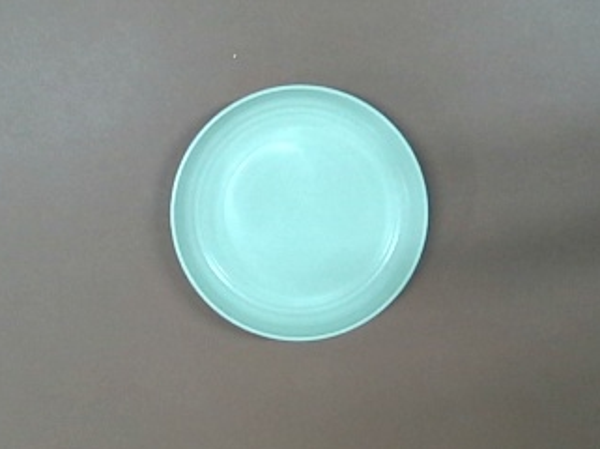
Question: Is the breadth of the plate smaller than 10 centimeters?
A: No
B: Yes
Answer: A: No

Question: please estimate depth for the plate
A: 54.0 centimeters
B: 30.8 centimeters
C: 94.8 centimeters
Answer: A: 54.0 centimeters

